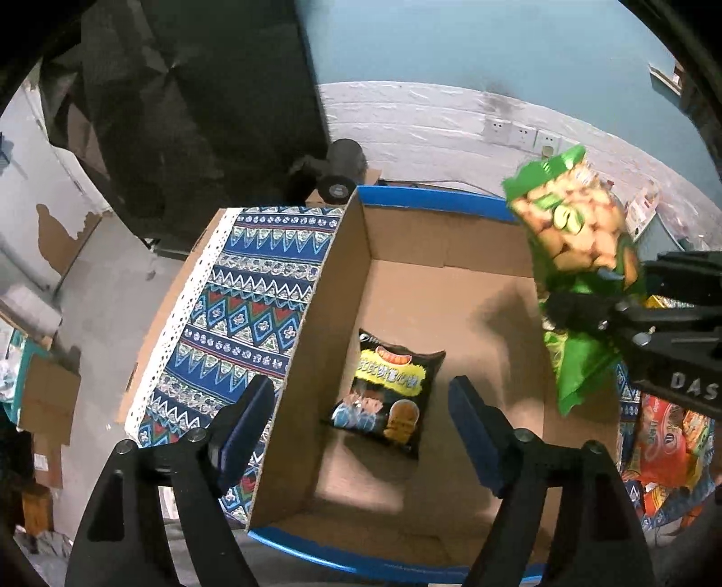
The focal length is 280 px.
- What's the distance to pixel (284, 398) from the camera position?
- 0.161m
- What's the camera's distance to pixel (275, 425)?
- 0.151m
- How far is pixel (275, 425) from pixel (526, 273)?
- 0.315m
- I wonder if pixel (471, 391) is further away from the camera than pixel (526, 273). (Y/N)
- N
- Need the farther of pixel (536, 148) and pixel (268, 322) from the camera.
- pixel (536, 148)
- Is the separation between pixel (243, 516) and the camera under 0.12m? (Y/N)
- N
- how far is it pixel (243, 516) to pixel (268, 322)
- 0.230m
